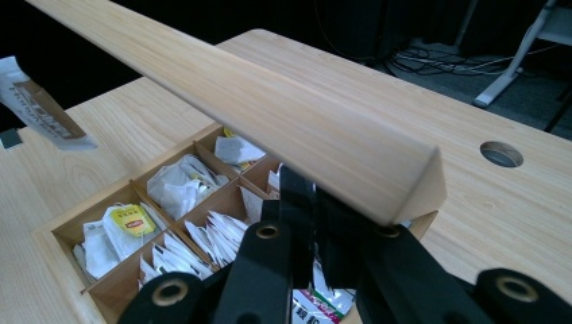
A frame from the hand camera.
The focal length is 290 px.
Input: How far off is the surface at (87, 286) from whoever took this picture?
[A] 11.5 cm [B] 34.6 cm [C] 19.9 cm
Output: [C] 19.9 cm
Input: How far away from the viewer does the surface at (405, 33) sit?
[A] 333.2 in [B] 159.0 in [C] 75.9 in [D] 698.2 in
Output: [C] 75.9 in
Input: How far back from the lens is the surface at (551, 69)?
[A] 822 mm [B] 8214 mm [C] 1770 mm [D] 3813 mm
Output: [C] 1770 mm
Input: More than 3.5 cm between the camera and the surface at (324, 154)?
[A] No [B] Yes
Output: [B] Yes
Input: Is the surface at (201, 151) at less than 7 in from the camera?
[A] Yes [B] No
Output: [B] No
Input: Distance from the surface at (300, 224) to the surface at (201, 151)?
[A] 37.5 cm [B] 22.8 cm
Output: [B] 22.8 cm
